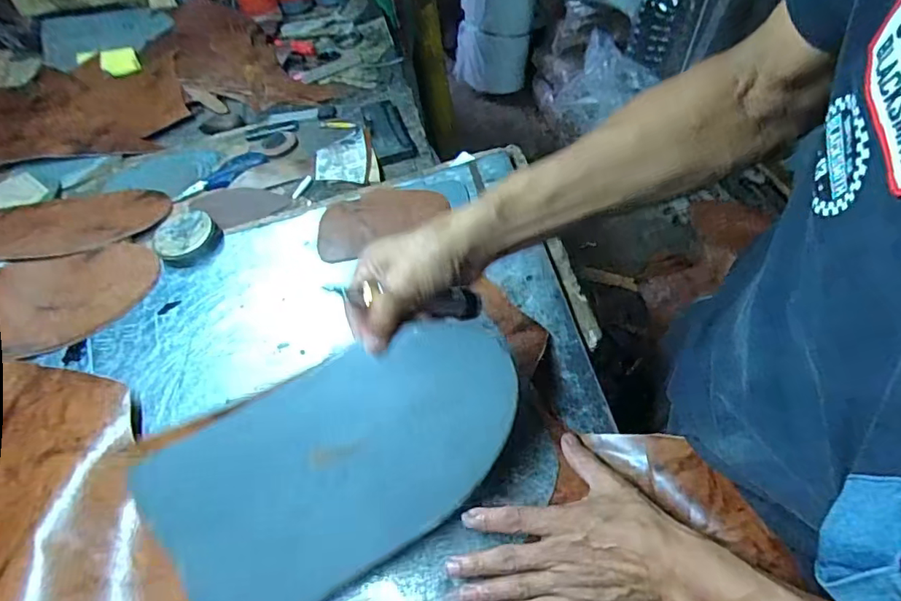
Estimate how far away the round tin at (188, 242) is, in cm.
68.2
